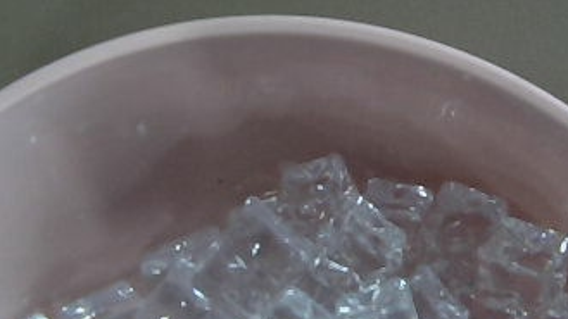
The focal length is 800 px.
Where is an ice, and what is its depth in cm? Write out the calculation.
Location: (404, 202)
Edge pixels: (367, 185), (424, 213)
Size in pixels = sqrt((424 - 367)^2 + (213 - 185)^2) = 64 px
Actual size: about 1.8 cm
Depth = focal length * actual size / size in pixels = 800 * 1.8 / 64 = 22.5 cm
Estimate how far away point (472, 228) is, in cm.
21.2
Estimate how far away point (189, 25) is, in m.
0.15
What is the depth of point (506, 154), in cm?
18.7
